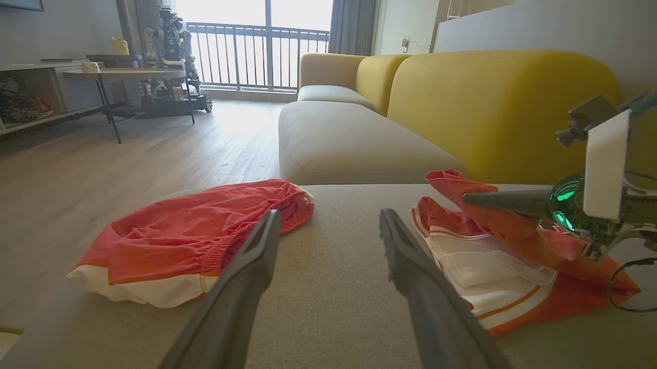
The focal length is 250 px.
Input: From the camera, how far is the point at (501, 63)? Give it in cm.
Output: It's about 73.4cm away.
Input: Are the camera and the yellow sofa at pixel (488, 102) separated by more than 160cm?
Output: No
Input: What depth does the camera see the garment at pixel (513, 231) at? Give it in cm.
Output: It's 26.0cm away.
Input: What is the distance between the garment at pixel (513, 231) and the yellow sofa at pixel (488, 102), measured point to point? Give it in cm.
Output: About 65.9cm, straight-line.
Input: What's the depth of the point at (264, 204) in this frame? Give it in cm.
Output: I'd estimate 36.9cm.
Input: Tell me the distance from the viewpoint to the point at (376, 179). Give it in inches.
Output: The camera is 27.8in from the point at (376, 179).
